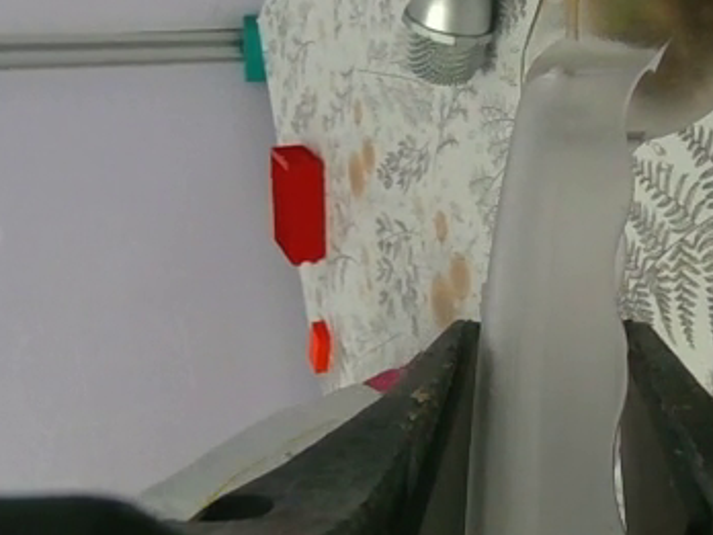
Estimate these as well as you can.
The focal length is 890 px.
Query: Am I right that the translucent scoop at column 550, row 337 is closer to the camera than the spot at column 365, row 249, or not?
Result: Yes.
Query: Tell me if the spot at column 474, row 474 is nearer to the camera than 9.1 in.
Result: Yes.
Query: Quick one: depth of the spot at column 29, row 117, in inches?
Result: The spot at column 29, row 117 sits about 40.3 in away.
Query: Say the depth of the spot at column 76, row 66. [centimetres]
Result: About 104.4 cm.
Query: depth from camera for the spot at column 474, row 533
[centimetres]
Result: The camera is 12.2 cm from the spot at column 474, row 533.
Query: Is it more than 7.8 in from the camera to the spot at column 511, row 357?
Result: No.
